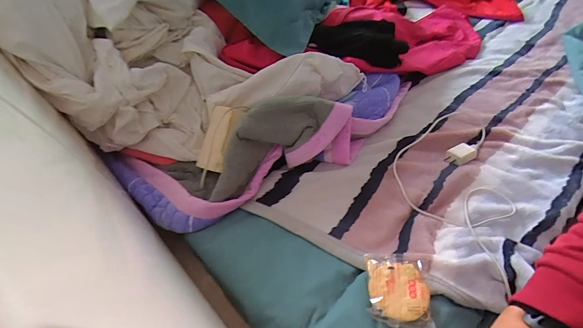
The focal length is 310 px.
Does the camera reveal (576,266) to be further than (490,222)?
No

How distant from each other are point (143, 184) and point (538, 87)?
34.80 inches

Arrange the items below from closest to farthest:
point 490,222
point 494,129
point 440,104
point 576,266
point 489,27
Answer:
point 576,266, point 490,222, point 494,129, point 440,104, point 489,27

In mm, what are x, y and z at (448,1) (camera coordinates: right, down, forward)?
(516, -536, 1050)

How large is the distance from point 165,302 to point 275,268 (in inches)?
6.40

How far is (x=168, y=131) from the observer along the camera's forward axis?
24.28 inches

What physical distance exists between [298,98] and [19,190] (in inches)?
17.30

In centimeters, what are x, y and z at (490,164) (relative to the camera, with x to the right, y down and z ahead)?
(36.1, 0.0, 57.7)

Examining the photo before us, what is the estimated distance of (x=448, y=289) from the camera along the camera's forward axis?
41.0 cm

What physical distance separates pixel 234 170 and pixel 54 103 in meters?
0.335

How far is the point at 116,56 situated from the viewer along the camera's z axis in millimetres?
536

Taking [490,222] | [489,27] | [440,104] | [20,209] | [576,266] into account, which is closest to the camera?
[576,266]

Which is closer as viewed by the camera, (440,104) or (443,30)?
(440,104)

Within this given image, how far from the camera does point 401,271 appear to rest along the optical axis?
419mm

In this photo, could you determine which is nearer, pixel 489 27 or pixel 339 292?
pixel 339 292

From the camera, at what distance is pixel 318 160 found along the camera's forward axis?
634mm

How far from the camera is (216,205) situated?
0.520 meters

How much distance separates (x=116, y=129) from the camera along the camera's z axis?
57.4 centimetres

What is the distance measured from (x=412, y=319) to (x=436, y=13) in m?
0.984

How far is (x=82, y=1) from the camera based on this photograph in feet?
1.734

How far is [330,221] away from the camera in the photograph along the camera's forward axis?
1.738 ft

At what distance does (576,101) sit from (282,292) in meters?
0.753

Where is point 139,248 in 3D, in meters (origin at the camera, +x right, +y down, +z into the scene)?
(-0.234, 0.131, 0.471)
